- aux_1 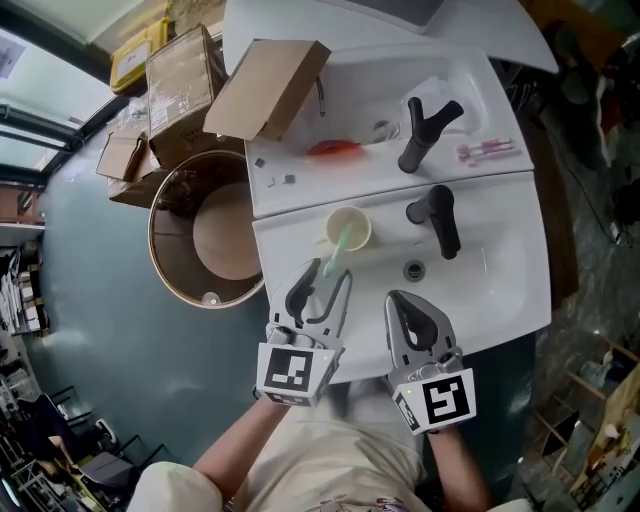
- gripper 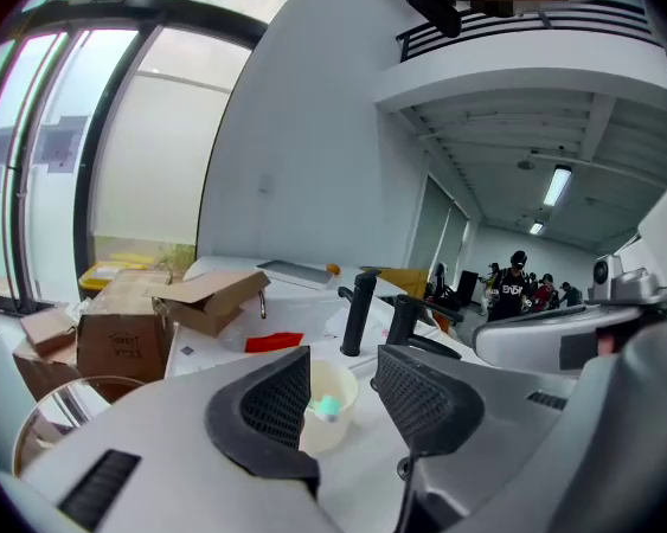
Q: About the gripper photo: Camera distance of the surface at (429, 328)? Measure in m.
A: Close to 0.56m.
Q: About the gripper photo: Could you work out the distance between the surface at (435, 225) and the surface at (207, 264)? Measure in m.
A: Approximately 3.52m.
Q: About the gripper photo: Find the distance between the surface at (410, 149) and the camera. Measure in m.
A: The surface at (410, 149) sits about 1.88m away.
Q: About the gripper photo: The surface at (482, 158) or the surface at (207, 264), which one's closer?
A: The surface at (207, 264), by the look of it.
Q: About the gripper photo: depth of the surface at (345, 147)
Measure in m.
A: That's 1.38m.
